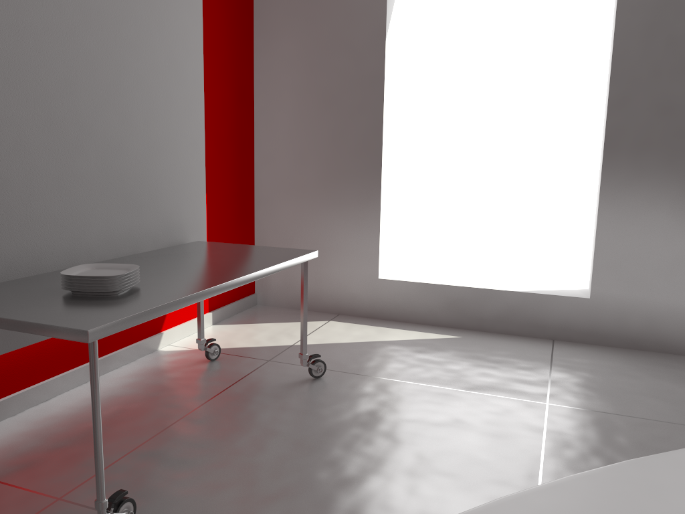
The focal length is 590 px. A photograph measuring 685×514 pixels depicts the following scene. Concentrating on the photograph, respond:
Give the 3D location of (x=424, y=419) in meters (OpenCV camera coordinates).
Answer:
(0.37, 0.73, 2.65)

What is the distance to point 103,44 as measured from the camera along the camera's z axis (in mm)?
2554

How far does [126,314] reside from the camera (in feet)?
5.69

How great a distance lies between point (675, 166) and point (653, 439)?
1.74m

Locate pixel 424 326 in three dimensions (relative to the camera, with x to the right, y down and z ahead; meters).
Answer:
(0.57, 0.49, 4.12)

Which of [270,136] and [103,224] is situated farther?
[270,136]

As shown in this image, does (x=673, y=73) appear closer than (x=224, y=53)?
Yes

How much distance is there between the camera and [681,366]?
3.42 meters

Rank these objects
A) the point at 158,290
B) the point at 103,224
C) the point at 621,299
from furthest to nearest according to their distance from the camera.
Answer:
the point at 621,299 > the point at 103,224 > the point at 158,290

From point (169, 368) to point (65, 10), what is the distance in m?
1.81

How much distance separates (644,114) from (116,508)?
3396 mm

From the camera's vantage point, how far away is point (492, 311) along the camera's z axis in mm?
3987

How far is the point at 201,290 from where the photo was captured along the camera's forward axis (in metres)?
2.06

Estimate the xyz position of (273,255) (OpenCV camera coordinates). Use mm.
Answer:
(-329, -8, 2819)

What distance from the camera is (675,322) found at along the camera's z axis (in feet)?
11.8

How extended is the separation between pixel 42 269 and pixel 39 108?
0.62 m

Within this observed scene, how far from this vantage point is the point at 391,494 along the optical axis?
6.73 ft

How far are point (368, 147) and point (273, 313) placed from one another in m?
1.39

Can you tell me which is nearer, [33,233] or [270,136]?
[33,233]

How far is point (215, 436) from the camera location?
2.45 m

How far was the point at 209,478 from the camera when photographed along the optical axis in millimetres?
2135

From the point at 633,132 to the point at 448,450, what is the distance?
2306mm

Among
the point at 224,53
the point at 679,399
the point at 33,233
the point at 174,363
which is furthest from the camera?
the point at 224,53
